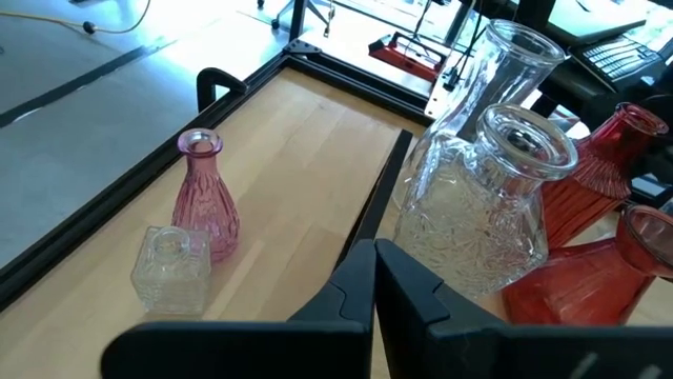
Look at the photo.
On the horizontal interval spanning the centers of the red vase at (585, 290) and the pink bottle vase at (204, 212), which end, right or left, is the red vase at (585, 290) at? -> Right
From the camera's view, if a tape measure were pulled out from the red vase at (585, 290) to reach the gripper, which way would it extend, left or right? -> Left
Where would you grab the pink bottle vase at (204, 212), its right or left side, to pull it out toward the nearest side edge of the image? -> Left
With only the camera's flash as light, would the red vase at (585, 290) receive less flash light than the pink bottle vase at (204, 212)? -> No
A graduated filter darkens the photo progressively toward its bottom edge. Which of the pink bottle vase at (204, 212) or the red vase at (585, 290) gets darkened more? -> The red vase
